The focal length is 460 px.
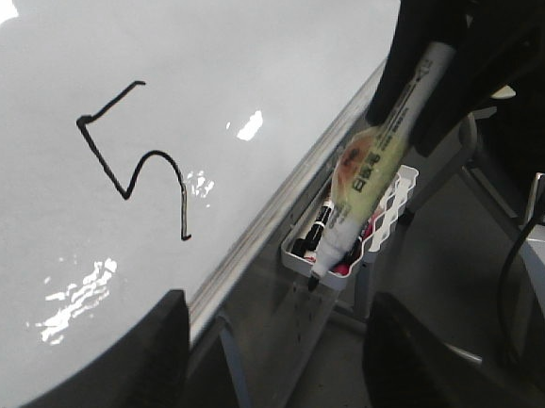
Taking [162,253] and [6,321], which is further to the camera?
[162,253]

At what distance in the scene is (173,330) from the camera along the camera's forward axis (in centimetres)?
9.7

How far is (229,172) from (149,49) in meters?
0.11

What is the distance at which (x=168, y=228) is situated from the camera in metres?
0.32

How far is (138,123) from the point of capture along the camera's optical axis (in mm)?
331

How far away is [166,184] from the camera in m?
0.33

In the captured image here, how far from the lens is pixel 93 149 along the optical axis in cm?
30.7

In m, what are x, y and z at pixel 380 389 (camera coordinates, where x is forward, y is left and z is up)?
(0.101, -0.023, -0.040)

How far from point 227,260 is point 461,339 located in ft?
3.59

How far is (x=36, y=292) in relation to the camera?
0.27 metres

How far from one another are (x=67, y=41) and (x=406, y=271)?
1225 millimetres

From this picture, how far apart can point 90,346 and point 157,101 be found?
0.574ft

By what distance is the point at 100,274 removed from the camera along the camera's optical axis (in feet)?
0.95

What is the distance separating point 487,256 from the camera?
4.674 feet

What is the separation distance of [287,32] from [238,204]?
0.20m

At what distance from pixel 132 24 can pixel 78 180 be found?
0.13m

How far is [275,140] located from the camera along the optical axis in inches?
16.11

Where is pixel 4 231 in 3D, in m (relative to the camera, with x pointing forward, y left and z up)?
(0.264, 0.149, -0.015)

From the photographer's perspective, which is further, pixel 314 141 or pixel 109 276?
pixel 314 141

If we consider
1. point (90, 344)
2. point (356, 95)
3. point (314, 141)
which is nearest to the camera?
point (90, 344)

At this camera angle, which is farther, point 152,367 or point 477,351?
point 477,351

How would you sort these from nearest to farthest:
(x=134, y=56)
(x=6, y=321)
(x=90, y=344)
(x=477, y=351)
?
1. (x=6, y=321)
2. (x=90, y=344)
3. (x=134, y=56)
4. (x=477, y=351)

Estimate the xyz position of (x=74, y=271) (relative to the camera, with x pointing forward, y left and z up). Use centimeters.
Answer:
(28.0, 11.7, -4.0)
